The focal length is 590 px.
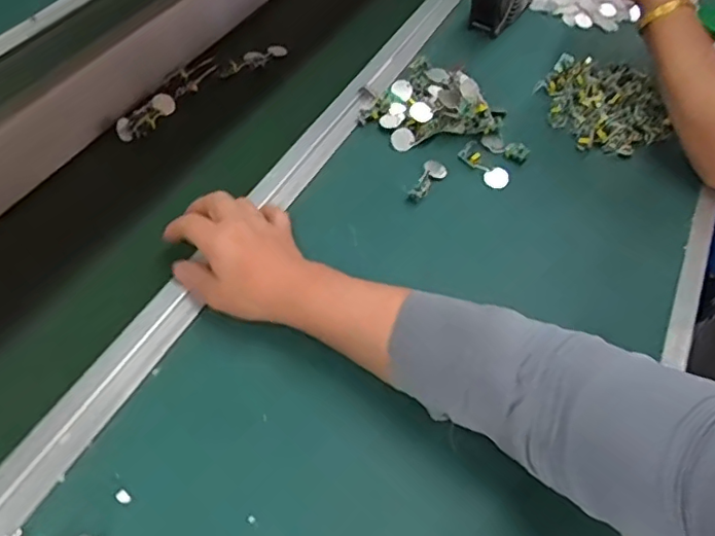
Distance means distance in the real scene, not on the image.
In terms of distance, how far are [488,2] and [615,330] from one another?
1.521 feet

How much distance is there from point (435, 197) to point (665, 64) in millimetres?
277

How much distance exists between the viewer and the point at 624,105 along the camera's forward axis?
2.192ft

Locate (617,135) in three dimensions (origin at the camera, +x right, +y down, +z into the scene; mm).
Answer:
(285, -145, 637)

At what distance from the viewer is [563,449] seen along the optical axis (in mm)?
339

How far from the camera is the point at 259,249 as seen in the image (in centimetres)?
49.6

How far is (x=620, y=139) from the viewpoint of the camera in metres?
0.635

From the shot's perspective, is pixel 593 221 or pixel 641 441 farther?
pixel 593 221

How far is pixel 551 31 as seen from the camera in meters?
0.798

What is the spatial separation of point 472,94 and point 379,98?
0.360 feet

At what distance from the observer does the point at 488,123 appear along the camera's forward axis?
654 millimetres

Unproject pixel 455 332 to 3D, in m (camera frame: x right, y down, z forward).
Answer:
(0.068, 0.045, 0.412)

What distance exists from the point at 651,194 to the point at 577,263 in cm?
11.5

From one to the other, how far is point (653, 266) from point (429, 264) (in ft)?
0.717

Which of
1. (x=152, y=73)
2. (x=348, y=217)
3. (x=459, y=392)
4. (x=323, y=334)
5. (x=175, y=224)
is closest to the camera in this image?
(x=459, y=392)

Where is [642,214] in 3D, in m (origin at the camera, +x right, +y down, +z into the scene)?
(0.288, -0.054, 0.588)

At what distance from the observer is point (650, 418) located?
307mm

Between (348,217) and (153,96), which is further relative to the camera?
(153,96)

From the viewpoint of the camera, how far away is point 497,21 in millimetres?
770

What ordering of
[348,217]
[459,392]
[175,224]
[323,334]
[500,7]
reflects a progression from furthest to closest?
[500,7] > [348,217] > [175,224] > [323,334] > [459,392]

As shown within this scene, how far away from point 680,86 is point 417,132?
0.892ft

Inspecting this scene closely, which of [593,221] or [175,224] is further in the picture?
[593,221]

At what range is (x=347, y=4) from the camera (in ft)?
3.095
